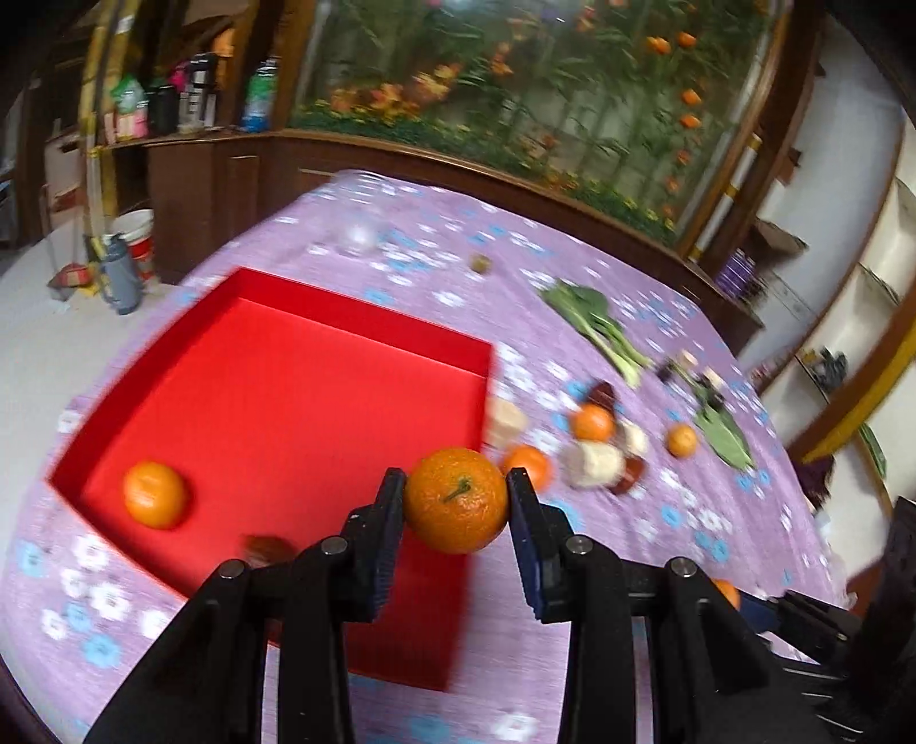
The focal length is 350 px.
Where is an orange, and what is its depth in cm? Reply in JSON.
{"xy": [456, 497], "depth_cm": 10.4}
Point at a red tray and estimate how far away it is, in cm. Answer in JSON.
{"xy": [284, 394], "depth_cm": 21.8}
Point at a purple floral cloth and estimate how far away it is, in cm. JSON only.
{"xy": [501, 680], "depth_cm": 13.4}
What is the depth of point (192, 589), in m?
0.115
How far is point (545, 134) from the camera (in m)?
1.062
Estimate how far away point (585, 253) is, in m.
0.623
